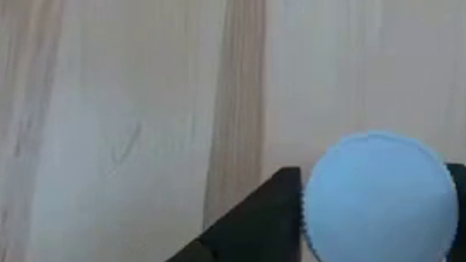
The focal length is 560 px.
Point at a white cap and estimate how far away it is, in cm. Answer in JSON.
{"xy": [379, 199], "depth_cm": 9.1}
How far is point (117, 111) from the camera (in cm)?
14.8
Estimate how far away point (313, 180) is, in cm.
9.1
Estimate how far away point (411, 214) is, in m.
0.09
